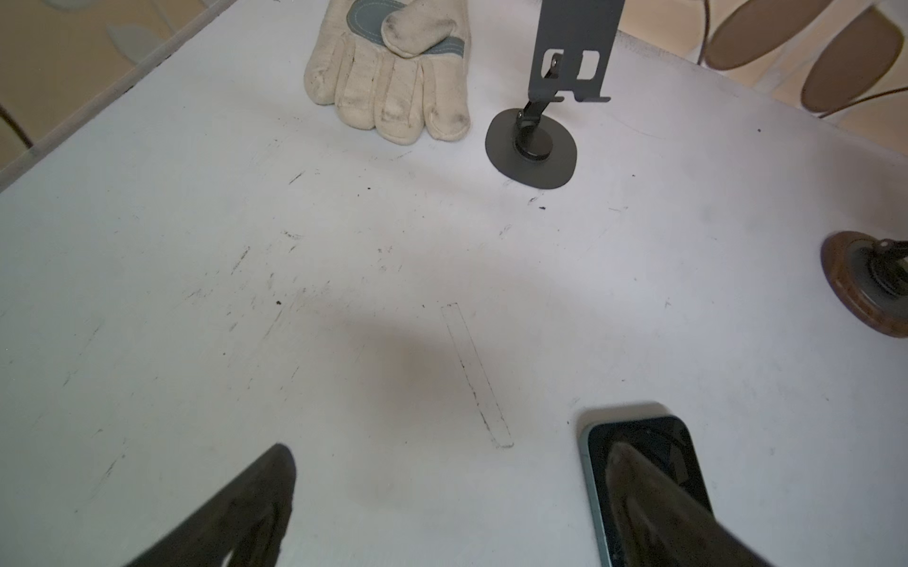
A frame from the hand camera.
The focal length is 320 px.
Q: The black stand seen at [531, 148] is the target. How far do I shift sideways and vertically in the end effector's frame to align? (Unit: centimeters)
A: 6.8 cm to the right, 6.1 cm up
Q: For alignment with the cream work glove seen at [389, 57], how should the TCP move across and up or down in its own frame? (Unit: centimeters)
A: 5.4 cm to the left, 12.6 cm up
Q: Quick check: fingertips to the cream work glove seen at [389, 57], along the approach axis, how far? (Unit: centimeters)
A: 26.2 cm
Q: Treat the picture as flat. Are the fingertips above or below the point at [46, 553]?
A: above
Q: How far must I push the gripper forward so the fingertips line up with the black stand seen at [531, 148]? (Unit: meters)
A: 0.228 m
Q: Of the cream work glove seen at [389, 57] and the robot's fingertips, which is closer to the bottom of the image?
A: the robot's fingertips
